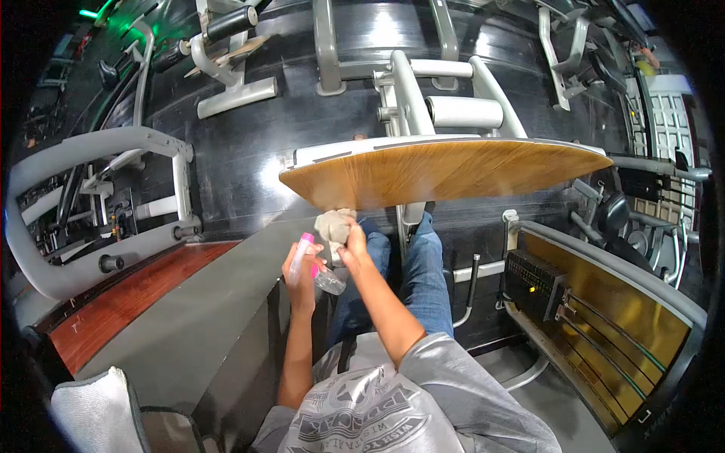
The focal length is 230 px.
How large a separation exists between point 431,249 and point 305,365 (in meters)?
0.536

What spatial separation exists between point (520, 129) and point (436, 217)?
2.912 ft

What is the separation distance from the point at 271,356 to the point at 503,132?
62.1cm

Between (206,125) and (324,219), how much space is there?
111.7 centimetres

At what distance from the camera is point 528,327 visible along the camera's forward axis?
3.363ft

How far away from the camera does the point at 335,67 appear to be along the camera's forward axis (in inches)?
35.12

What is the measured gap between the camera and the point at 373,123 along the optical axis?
3.620 ft

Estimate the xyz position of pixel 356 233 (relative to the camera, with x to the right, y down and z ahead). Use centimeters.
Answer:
(-1.1, 0.4, 49.7)

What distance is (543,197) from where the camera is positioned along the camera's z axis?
111.9cm

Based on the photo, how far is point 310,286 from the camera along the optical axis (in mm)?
364

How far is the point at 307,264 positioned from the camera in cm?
35.6

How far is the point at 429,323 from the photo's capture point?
490 millimetres

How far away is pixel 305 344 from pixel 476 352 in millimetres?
1445

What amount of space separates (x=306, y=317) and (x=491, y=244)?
121.3cm

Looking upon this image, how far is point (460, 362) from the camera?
0.880ft

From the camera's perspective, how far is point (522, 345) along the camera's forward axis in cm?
105.2

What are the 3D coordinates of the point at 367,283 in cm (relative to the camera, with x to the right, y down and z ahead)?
(1.1, 9.8, 43.7)

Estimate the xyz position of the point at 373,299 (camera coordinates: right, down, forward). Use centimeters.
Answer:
(2.1, 12.4, 41.3)

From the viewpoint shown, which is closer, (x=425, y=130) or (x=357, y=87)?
(x=425, y=130)
